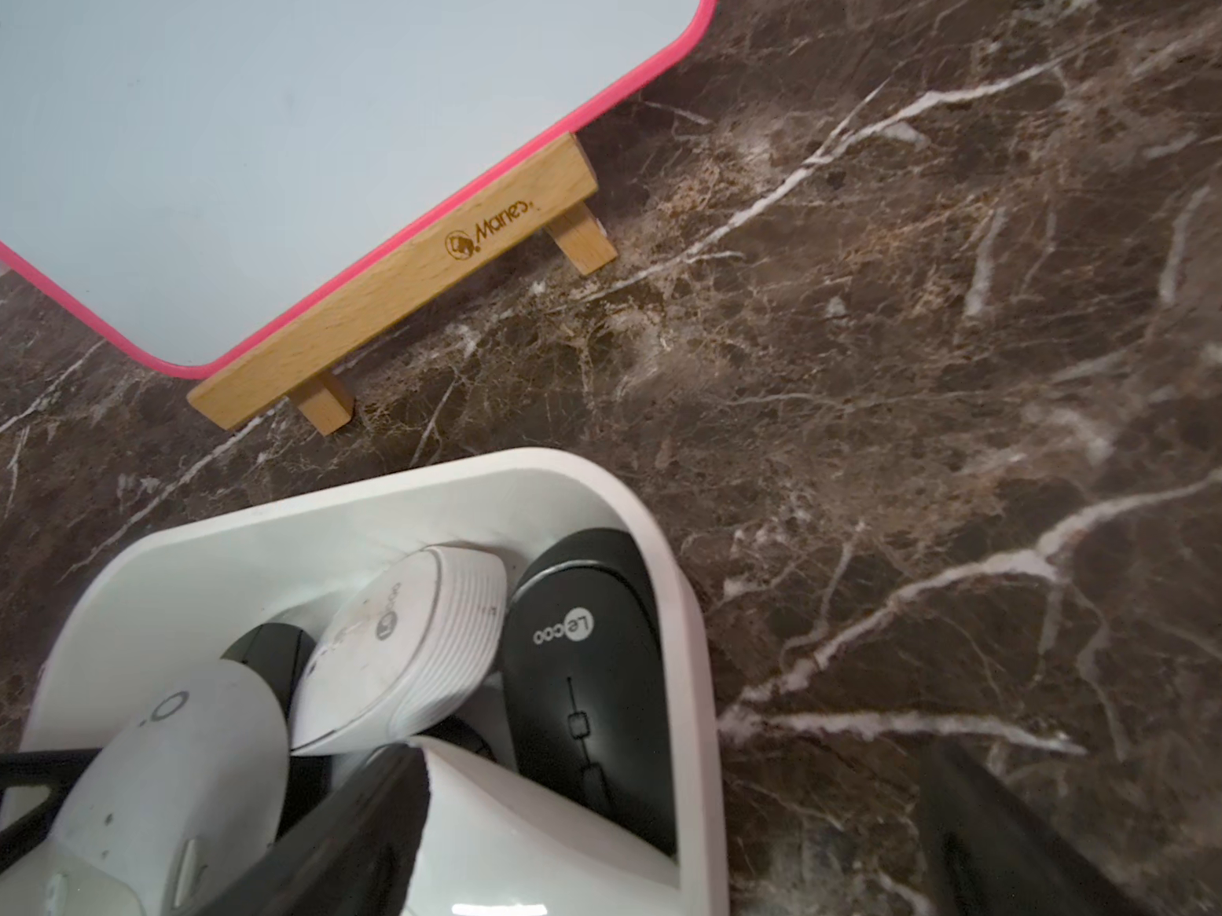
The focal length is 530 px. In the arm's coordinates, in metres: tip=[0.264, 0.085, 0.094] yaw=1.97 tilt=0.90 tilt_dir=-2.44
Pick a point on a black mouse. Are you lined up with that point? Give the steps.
Black mouse: at (583, 654)
Spot straight below the gripper: (757, 742)
Offset right in the picture ~ -0.040 m
Offset up in the picture ~ 0.023 m
Picture right, in the arm's axes = (cos(yaw), sin(yaw)) = (cos(1.97), sin(1.97)) = (-0.389, 0.921)
Picture up, in the arm's axes = (-sin(yaw), cos(yaw)) = (-0.921, -0.389)
Move = offset right * picture right + offset up * picture up = -0.040 * (-0.389, 0.921) + 0.023 * (-0.921, -0.389) = (-0.006, -0.046) m
New position = tip + move = (0.264, 0.085) + (-0.006, -0.046) = (0.258, 0.039) m
Length of the move = sqrt((-0.006)**2 + (-0.046)**2) = 0.046 m
Lined up (within 0.02 m)? 0.046 >= 0.02, so no
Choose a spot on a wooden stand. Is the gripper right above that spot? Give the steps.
Wooden stand: at (402, 284)
Spot straight below the gripper: (757, 742)
Offset right in the picture ~ -0.116 m
Offset up in the picture ~ 0.151 m
Picture right, in the arm's axes = (cos(yaw), sin(yaw)) = (cos(1.97), sin(1.97)) = (-0.389, 0.921)
Picture up, in the arm's axes = (-sin(yaw), cos(yaw)) = (-0.921, -0.389)
Move = offset right * picture right + offset up * picture up = -0.116 * (-0.389, 0.921) + 0.151 * (-0.921, -0.389) = (-0.094, -0.166) m
New position = tip + move = (0.264, 0.085) + (-0.094, -0.166) = (0.170, -0.081) m
Length of the move = sqrt((-0.094)**2 + (-0.166)**2) = 0.191 m
Lined up (within 0.02 m)? 0.191 >= 0.02, so no
